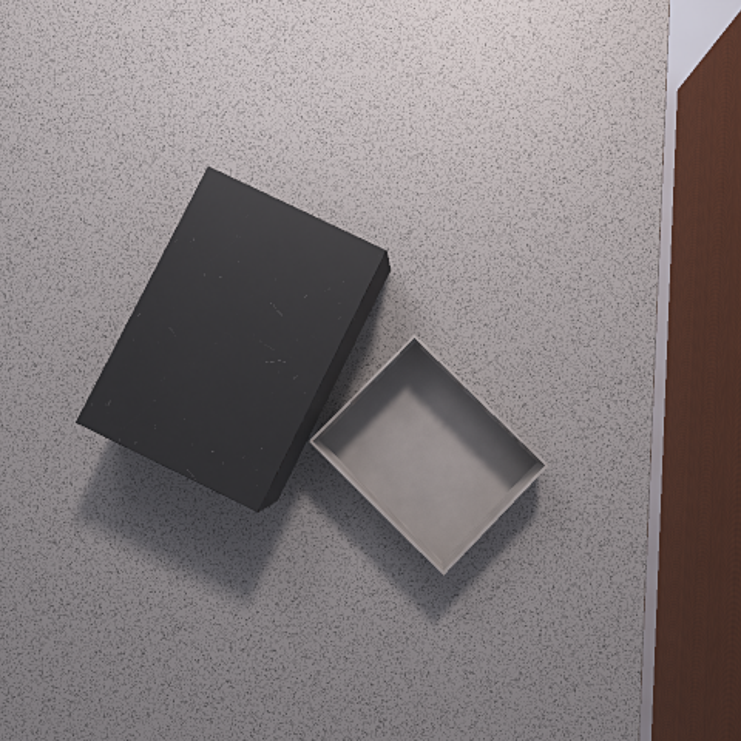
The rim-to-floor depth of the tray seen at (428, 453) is 3.7 cm.
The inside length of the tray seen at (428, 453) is 15.6 cm.
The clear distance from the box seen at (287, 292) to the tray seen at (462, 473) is 0.7 cm.
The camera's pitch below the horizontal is 84 degrees.
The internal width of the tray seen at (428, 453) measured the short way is 12.5 cm.
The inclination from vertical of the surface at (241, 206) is 90 degrees.
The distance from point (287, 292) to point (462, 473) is 22.3 cm.
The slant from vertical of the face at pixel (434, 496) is 90 degrees.
